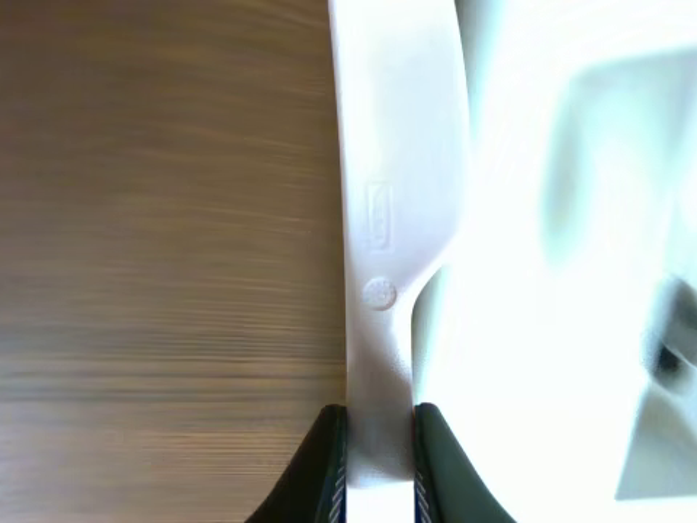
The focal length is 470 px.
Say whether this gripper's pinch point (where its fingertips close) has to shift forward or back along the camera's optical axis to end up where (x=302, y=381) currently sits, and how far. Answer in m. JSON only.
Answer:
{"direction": "forward", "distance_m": 0.122}

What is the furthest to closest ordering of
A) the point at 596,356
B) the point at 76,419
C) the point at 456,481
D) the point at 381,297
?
the point at 596,356, the point at 76,419, the point at 381,297, the point at 456,481

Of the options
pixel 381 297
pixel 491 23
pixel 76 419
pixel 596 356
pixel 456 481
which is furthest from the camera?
pixel 596 356

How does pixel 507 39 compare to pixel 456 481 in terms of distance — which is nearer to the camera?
pixel 456 481

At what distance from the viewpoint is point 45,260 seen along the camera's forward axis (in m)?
0.19

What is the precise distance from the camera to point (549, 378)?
0.23 meters

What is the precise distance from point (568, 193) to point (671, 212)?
0.06 m

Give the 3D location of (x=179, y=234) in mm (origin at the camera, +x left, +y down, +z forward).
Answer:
(67, -11, 194)

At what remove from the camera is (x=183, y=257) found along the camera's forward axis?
196 mm

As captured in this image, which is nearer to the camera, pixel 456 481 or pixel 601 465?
pixel 456 481

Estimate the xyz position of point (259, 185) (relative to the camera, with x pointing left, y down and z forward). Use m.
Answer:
(0.035, -0.031, 0.193)

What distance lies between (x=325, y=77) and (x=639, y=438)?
241 mm

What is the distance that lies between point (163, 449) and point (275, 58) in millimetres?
174

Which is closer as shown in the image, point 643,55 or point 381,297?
point 381,297

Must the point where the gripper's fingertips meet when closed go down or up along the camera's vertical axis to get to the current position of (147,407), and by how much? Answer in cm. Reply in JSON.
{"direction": "down", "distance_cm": 2.9}

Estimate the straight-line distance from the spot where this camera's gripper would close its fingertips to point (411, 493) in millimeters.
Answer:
15

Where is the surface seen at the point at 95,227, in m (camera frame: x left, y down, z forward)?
(0.097, -0.013, 0.189)

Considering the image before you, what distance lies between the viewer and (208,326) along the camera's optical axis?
205mm

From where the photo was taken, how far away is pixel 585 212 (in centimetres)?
21.1

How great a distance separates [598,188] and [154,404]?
22.1 cm

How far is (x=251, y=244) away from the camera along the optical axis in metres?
0.20

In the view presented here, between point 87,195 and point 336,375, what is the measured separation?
0.411 ft

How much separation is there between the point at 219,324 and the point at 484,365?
0.404ft

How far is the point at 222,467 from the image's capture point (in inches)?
8.76

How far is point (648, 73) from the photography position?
19.5 centimetres

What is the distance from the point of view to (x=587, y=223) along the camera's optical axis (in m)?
0.21

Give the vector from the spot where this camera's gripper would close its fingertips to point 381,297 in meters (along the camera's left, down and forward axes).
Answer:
(0.000, -0.027, -0.004)
